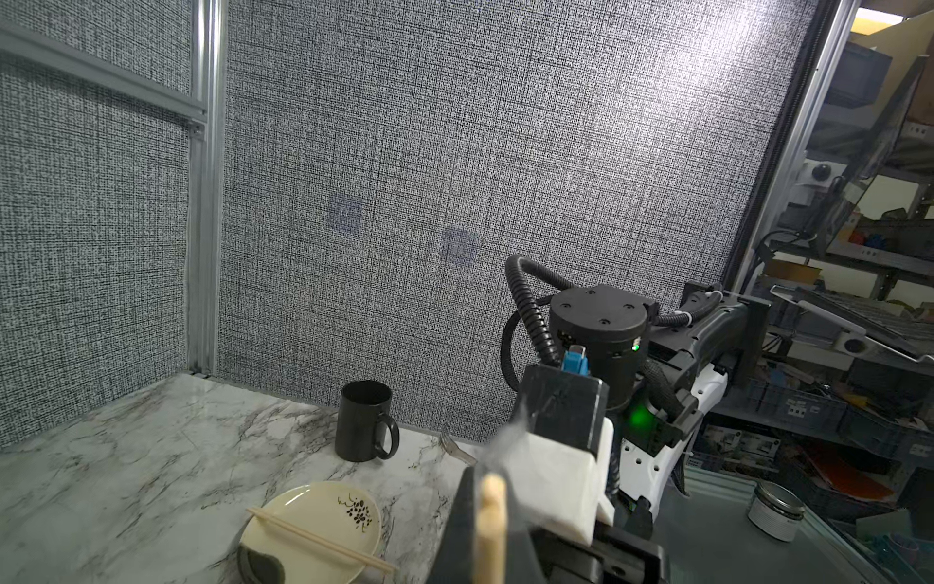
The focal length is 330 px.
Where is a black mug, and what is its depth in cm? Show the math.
Pixel: (365, 418)
Endpoints: (337, 420), (394, 420)
Size in the image = 394 - 337 = 57 px
True size ~ 8.5 cm
Depth = focal length * true size / size in the image = 330 * 8.5 / 57 = 49.2 cm
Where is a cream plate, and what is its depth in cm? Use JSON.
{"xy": [335, 509], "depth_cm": 40.4}
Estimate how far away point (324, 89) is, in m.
0.590
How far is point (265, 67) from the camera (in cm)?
58.9
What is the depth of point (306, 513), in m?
0.391
